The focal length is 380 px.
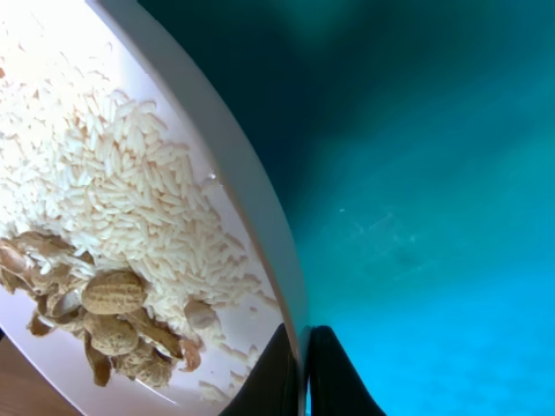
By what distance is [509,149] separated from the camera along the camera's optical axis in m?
0.107

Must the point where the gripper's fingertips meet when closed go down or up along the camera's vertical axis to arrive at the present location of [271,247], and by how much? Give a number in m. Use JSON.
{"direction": "up", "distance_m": 0.027}

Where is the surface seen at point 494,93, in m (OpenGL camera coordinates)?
(0.060, 0.032, -0.100)

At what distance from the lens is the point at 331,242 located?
145mm

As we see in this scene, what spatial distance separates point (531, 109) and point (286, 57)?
0.071 meters

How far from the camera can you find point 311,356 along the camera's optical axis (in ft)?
0.261

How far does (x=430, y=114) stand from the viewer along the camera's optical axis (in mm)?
108

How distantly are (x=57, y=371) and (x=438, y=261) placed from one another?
15.2cm

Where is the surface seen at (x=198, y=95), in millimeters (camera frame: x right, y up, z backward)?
(-14, 20, -67)

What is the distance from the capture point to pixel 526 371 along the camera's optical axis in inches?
6.06

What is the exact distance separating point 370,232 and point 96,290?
96 millimetres

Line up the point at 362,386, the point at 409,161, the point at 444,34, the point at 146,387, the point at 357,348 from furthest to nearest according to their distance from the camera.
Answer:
the point at 357,348 → the point at 146,387 → the point at 409,161 → the point at 444,34 → the point at 362,386

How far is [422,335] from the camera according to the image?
160 mm

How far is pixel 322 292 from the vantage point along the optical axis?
0.532 feet

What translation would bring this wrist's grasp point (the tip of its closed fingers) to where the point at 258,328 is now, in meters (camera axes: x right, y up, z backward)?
(-0.011, 0.003, -0.001)

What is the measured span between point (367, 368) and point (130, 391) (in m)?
0.107

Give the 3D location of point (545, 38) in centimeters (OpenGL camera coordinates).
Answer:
(6.8, 4.3, -9.0)

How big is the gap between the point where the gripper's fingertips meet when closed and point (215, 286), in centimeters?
2.6

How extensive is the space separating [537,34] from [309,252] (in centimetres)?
10.2

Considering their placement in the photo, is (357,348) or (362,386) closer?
(362,386)

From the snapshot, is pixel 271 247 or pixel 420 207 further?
pixel 420 207

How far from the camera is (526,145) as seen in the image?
104 mm

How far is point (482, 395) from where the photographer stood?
170 mm

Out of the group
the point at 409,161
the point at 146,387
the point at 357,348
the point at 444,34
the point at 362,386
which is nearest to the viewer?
the point at 362,386

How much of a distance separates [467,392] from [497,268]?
7.9 cm

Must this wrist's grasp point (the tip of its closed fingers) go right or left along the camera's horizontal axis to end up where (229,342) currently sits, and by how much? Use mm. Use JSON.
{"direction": "left", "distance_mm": 19}

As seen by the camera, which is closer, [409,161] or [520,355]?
[409,161]
